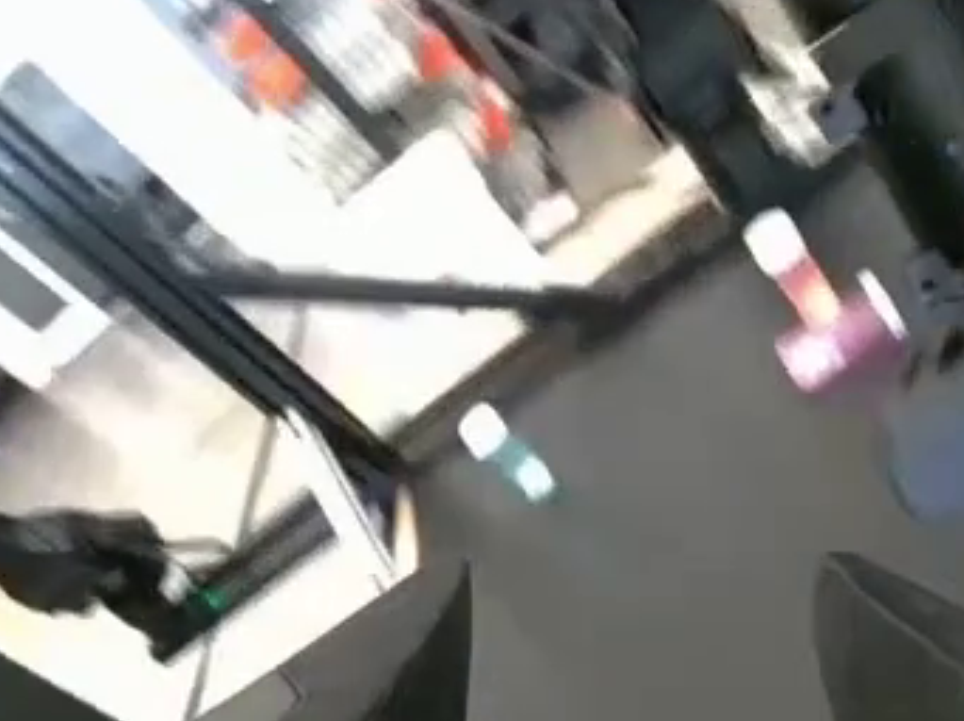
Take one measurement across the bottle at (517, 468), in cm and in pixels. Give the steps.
Real size ≈ 7.5 cm
Endpoints: (466, 414), (546, 499)
Apparent size = √((546 − 466)² + (499 − 414)²) = 117 px
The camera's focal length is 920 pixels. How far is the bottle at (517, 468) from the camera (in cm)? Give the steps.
Depth = focal length × real size / apparent size = 920 × 7.5 / 117 = 59.0 cm
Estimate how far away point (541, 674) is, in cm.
48.9
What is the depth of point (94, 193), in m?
0.583
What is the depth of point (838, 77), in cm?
19.7
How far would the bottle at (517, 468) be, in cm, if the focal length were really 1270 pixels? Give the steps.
Depth = focal length × real size / apparent size = 1270 × 7.5 / 117 = 81.4 cm
